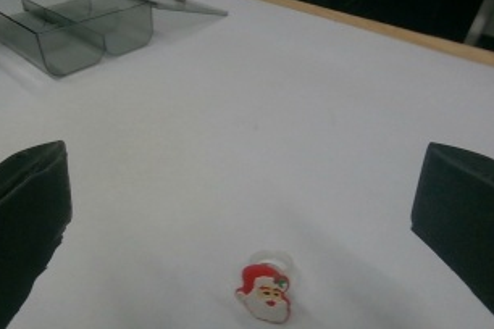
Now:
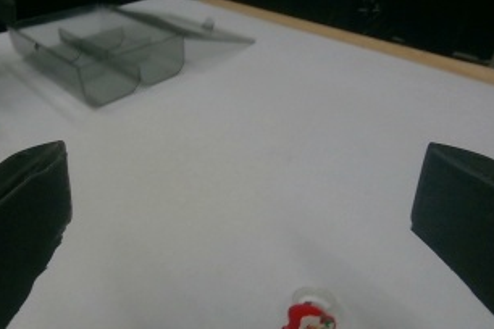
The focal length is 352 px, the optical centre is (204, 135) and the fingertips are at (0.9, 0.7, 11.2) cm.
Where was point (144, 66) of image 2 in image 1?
[110, 36]
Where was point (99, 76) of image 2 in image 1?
[62, 47]
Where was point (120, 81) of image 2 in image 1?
[84, 51]
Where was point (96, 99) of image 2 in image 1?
[58, 69]
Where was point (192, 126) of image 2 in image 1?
[159, 97]
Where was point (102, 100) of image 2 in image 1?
[65, 71]
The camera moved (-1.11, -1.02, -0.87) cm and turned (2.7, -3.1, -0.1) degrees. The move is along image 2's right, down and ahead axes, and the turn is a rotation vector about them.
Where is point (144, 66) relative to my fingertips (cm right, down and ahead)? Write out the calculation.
In image 1: (110, 36)
Lens distortion: small
Corrected for the turn = (110, 36) rotated by (-2.7, 3.1, 0.1) degrees = (131, 55)
Shift in x = 131 - 144 = -13 px
Pixels from centre = 131 - 204 = -73 px
Depth = (focal length * move right - pixels from centre * move ahead) / shift = (352 * (-1.11) - (-73) * (-0.87)) / (-13) = (-390.72 - 63.51) / (-13) = -454.23 / (-13) = 34.9 cm
Right of the camera = (x - centre x) * depth / focal length = (144 - 204) * 34.9 / 352 = -5.9 cm
Down from the camera = (y - centre y) * depth / focal length = (66 - 135) * 34.9 / 352 = -6.8 cm
From the fingertips = (right, down, depth) - fingertips = (-5.9, -6.8, 34.9) - (0.9, 0.7, 11.2) = (-6.8, -7.5, 23.7) cm
Would closing now pinch that exact spot? no
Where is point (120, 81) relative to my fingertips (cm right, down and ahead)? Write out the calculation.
In image 1: (84, 51)
Lens distortion: small
Corrected for the turn = (84, 51) rotated by (-2.7, 3.1, 0.1) degrees = (106, 69)
Shift in x = 106 - 120 = -14 px
Pixels from centre = 106 - 204 = -98 px
Depth = (focal length * move right - pixels from centre * move ahead) / shift = (352 * (-1.11) - (-98) * (-0.87)) / (-14) = (-390.72 - 85.26) / (-14) = -475.98 / (-14) = 34.0 cm
Right of the camera = (x - centre x) * depth / focal length = (120 - 204) * 34.0 / 352 = -8.1 cm
Down from the camera = (y - centre y) * depth / focal length = (81 - 135) * 34.0 / 352 = -5.2 cm
From the fingertips = (right, down, depth) - fingertips = (-8.1, -5.2, 34.0) - (0.9, 0.7, 11.2) = (-9.0, -5.9, 22.8) cm
Would closing now pinch that exact spot? no
